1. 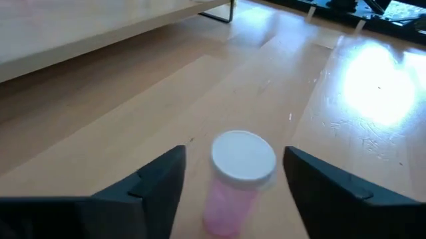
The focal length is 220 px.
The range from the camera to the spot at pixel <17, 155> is 5.5in.
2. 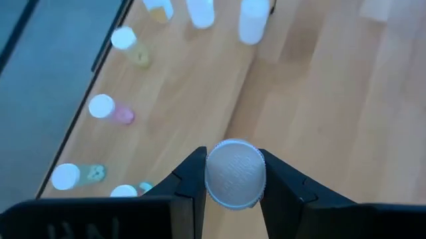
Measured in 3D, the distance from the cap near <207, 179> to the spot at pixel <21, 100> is 65.7in.
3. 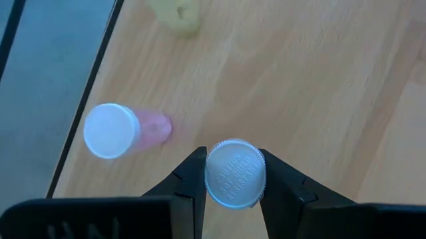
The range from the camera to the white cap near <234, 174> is 3.4in.
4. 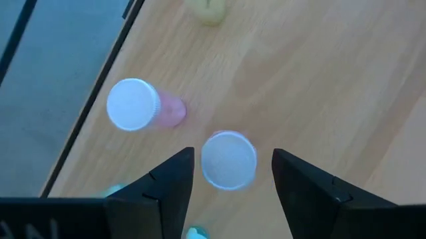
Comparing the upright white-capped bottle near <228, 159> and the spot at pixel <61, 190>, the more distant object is the spot at pixel <61, 190>.
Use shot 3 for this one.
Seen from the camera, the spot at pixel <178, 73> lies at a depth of 6.2in.
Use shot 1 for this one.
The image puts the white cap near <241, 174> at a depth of 3.2in.
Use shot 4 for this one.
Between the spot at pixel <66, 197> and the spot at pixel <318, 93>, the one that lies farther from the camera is the spot at pixel <66, 197>.
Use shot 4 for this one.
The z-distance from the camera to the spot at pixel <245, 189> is 6.2in.
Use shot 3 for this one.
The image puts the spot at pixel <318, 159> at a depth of 5.8in.
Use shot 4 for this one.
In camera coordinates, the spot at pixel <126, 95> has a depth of 4.2in.
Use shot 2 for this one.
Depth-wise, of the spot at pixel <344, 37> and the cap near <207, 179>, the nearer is the cap near <207, 179>.
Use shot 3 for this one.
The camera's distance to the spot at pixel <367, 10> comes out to 5.5in.
